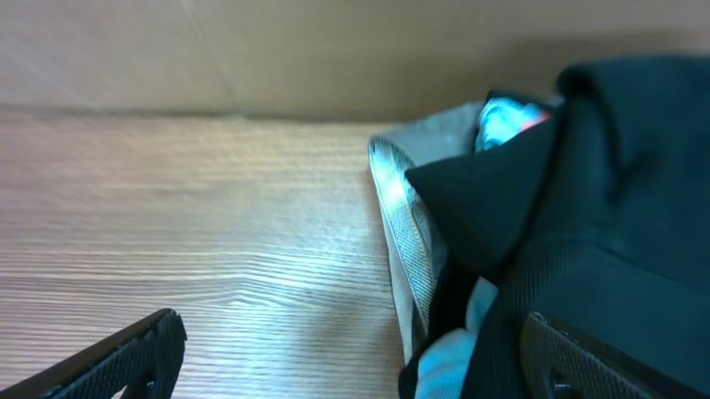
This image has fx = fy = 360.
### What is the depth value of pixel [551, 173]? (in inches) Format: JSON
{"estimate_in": 5.9}

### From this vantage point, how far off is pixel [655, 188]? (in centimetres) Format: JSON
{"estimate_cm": 14.0}

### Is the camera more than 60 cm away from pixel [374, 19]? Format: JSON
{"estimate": false}

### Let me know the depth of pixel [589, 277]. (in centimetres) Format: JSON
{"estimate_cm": 12.4}

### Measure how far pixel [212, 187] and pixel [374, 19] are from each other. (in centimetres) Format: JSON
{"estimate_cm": 21.1}

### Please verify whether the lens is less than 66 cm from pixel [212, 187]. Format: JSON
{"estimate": true}

